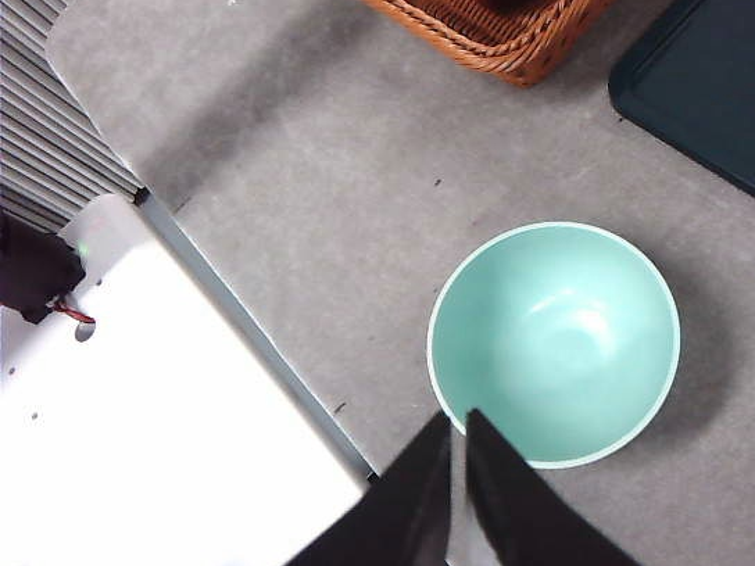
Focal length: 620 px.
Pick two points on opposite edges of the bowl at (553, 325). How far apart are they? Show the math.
True size ≈ 12.2 cm
Edge pixels: (442, 287), (666, 394)
Size in the image = √((666 − 442)² + (394 − 287)²) = 248 px
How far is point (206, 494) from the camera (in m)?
0.388
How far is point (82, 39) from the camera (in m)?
0.617
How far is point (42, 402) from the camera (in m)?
0.462
